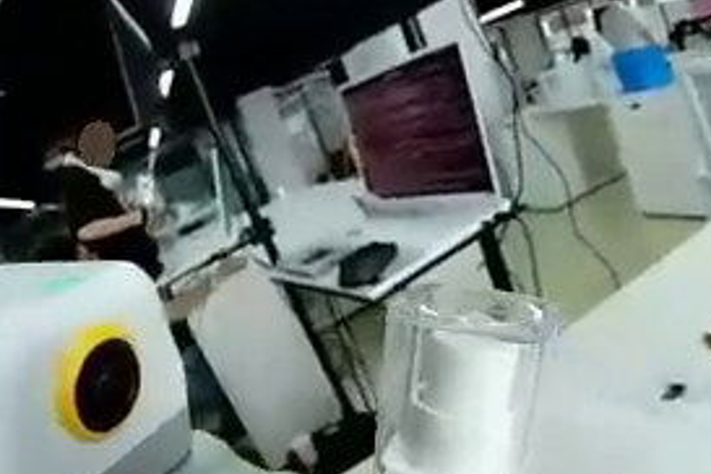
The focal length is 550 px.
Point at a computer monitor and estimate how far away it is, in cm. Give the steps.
Position in the image: (415, 126)
Edges: (399, 65), (433, 194)
Size in pixels = √((433 − 399)² + (194 − 65)²) = 133 px
Real size ≈ 20.9 cm
Distance from the camera = focal length × real size ÷ size in pixels = 550 × 20.9 ÷ 133 = 86.4 cm
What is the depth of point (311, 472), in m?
1.747
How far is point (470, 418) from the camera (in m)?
0.087
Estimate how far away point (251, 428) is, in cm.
181.7
